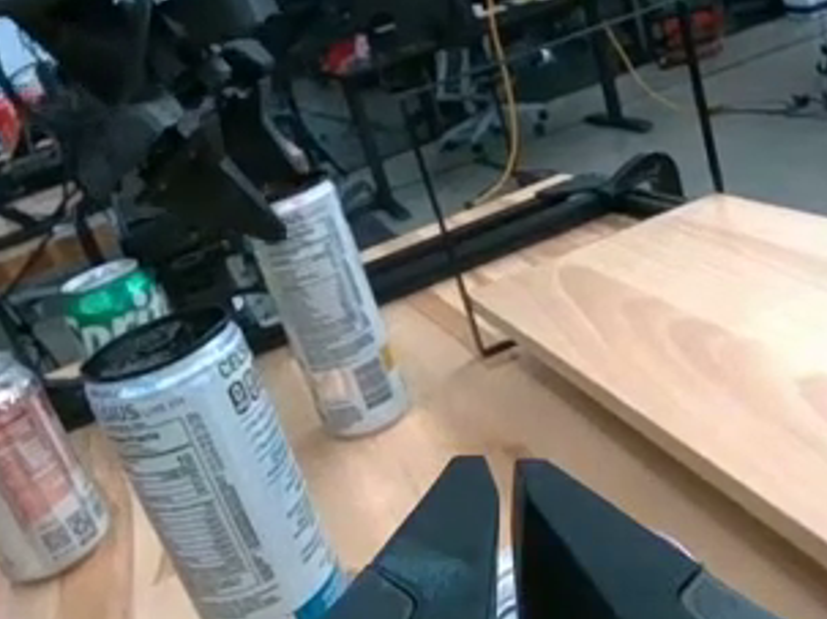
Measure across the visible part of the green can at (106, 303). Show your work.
Real size ≈ 6.9 cm
Edge pixels: (68, 323), (151, 281)
Apparent size = √((151 − 68)² + (323 − 281)²) = 93 px
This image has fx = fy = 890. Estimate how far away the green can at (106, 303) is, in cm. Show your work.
Distance from the camera = focal length × real size ÷ apparent size = 890 × 6.9 ÷ 93 = 66.0 cm
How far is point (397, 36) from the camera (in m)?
3.561
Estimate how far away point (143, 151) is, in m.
0.428
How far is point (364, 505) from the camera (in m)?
0.460
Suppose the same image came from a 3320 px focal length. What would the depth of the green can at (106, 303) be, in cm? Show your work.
Distance from the camera = focal length × real size ÷ apparent size = 3320 × 6.9 ÷ 93 = 246.3 cm
